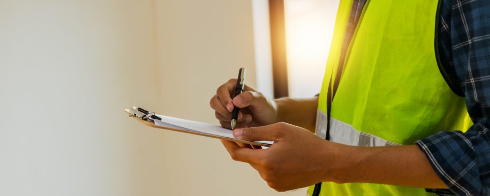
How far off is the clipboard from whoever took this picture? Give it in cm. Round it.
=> 113
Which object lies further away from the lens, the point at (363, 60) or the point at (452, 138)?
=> point at (363, 60)
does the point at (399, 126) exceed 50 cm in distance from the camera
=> yes
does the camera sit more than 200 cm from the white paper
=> no
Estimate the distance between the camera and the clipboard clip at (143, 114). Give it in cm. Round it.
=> 117
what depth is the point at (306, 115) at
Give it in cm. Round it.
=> 165
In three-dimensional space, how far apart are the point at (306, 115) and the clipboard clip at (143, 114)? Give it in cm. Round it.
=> 61
